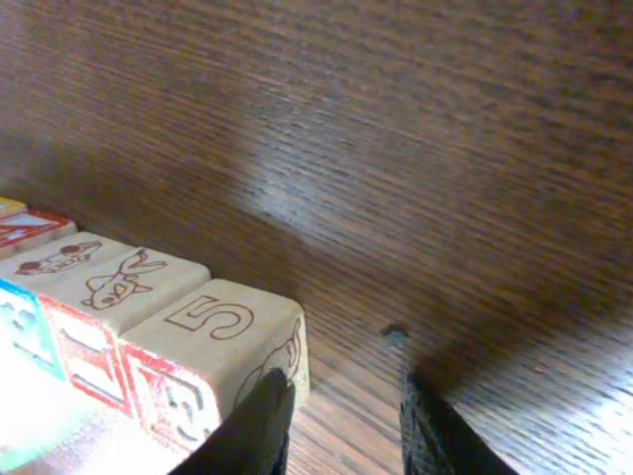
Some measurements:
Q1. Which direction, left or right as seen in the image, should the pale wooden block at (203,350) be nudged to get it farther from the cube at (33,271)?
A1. right

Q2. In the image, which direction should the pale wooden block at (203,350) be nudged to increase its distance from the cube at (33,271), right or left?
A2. right

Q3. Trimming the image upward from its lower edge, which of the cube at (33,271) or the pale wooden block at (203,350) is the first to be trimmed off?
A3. the pale wooden block

